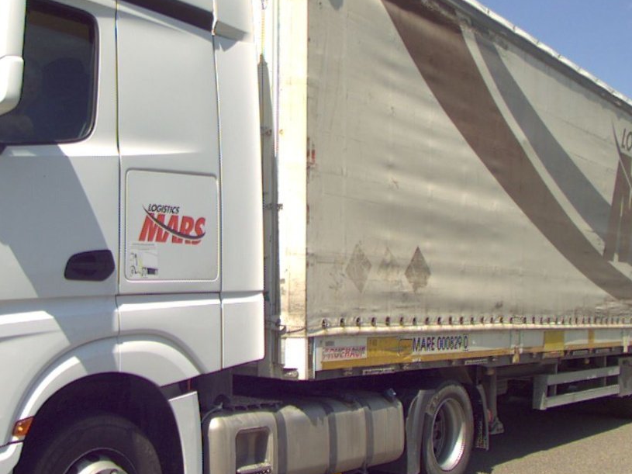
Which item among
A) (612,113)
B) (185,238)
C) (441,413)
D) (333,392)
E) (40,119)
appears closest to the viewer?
(40,119)

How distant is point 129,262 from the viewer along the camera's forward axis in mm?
3950

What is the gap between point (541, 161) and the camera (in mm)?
8350

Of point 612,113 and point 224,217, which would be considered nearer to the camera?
point 224,217

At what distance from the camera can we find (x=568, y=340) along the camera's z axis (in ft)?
28.6

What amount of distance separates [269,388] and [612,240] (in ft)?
18.2

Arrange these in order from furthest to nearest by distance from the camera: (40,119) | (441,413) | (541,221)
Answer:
(541,221) > (441,413) > (40,119)

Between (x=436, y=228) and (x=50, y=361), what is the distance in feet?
12.4

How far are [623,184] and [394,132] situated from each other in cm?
532

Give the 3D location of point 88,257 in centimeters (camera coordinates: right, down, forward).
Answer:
(-115, 10, 376)

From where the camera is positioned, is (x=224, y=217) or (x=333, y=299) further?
(x=333, y=299)

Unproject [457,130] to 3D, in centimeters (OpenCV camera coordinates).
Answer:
(113, -84, 688)

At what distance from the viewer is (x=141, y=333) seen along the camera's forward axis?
4038mm

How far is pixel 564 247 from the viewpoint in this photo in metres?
8.71

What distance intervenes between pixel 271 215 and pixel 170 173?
0.96 meters

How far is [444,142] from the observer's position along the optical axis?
6678mm

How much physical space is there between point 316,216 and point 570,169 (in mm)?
4557

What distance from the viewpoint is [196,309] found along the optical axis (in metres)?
4.34

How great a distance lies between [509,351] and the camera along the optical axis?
24.8 ft

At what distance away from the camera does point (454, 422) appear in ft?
23.2

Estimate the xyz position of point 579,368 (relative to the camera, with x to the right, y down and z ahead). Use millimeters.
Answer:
(3329, 1667, 10729)

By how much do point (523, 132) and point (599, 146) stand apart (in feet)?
6.63

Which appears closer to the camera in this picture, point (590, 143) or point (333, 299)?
point (333, 299)
